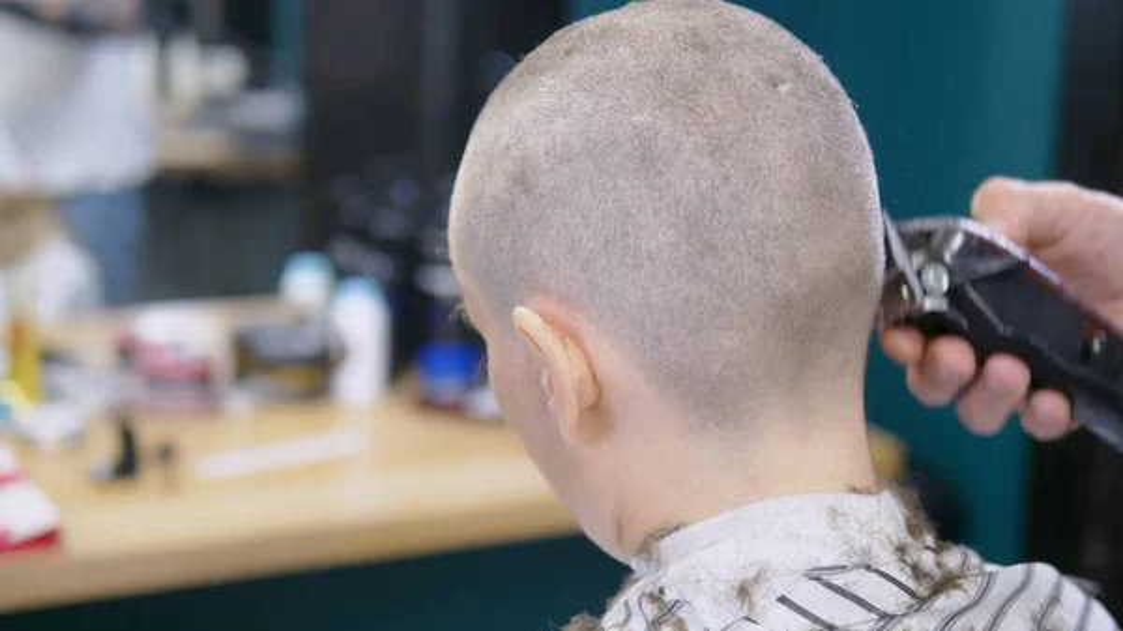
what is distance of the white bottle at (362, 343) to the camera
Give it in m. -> 2.46 m
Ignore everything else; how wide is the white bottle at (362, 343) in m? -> 0.06 m
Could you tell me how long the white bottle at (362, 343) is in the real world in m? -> 0.15 m
